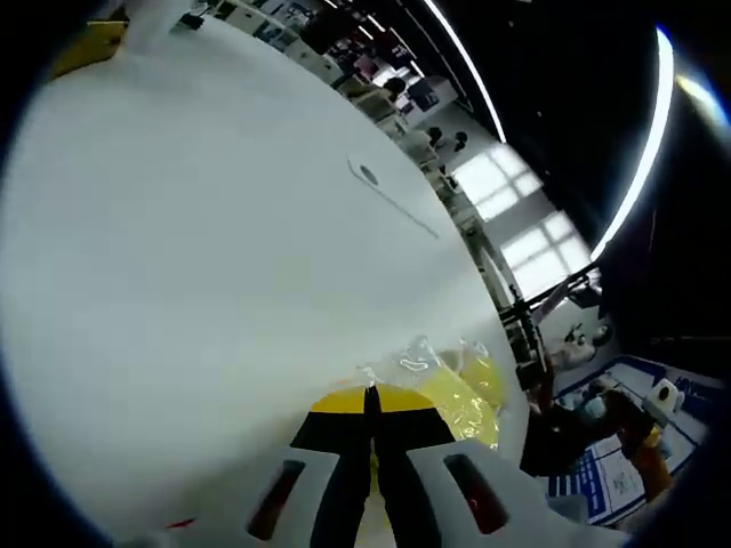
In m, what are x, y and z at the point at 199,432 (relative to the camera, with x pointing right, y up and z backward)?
(-0.067, -0.062, -0.062)

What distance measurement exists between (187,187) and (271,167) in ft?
0.298

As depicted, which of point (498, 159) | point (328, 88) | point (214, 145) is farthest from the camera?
point (498, 159)

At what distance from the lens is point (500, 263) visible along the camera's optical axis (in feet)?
14.591

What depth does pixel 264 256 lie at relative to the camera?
13.8 cm

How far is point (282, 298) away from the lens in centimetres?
13.4

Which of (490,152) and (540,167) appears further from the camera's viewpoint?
(490,152)

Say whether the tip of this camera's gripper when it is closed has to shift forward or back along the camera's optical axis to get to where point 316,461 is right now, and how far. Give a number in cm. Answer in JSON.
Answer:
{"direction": "back", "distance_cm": 7.4}

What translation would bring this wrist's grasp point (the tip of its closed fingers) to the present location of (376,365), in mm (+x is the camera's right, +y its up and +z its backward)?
(7, -16, -43)

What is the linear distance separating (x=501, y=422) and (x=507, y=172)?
18.888 ft

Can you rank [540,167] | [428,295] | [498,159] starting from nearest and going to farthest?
[428,295]
[540,167]
[498,159]

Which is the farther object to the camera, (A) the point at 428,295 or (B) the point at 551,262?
(B) the point at 551,262

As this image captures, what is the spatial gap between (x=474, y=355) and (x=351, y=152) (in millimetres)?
373

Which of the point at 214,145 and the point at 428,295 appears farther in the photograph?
the point at 428,295

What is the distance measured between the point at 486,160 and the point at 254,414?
243.91 inches

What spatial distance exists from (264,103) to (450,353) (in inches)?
16.01

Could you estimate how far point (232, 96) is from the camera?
18.6cm

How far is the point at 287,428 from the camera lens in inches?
3.67

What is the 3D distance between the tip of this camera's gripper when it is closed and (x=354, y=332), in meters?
0.046

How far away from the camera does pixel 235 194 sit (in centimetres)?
14.0

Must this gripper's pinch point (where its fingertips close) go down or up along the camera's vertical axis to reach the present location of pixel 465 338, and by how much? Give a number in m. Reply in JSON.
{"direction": "down", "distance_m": 0.054}

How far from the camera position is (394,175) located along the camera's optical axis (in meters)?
0.543

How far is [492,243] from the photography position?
4.624m

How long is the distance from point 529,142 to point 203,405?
5.579m

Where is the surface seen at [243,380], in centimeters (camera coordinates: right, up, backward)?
(-5.7, -4.8, -9.1)

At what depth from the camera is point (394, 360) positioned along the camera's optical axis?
186mm

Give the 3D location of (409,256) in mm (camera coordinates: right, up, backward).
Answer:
(55, 25, -335)
